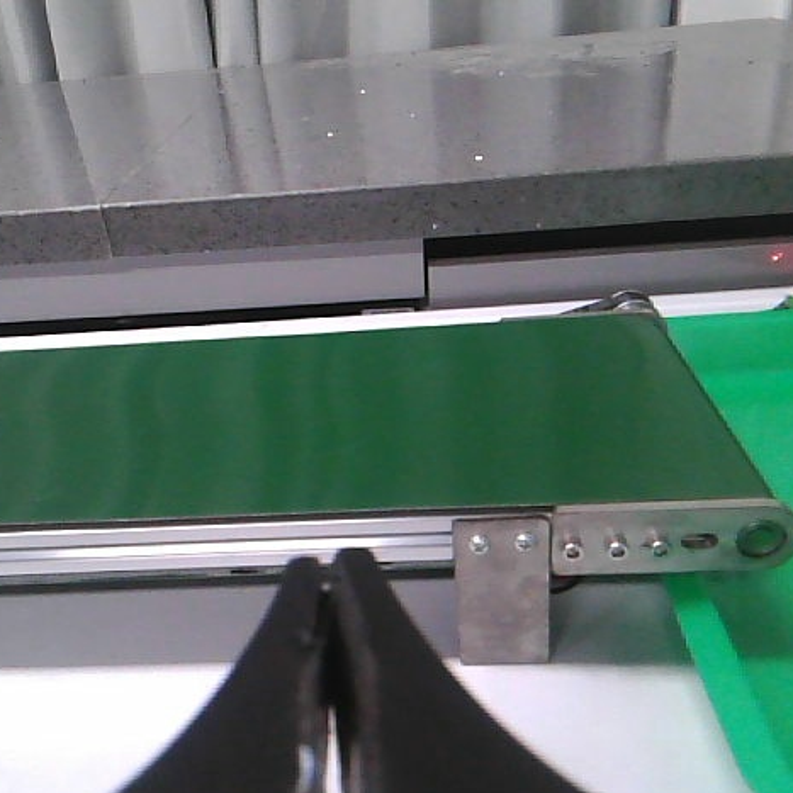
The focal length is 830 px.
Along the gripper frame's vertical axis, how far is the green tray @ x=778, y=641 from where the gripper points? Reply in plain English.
In the tool frame, the vertical correction needed to align with the green tray @ x=778, y=641 is 5.2 inches down.

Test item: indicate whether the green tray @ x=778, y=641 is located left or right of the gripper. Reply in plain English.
The green tray @ x=778, y=641 is positioned to the gripper's right.

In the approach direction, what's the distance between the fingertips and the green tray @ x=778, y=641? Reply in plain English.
The remaining forward travel before the fingers are even with the green tray @ x=778, y=641 is 6.5 inches.

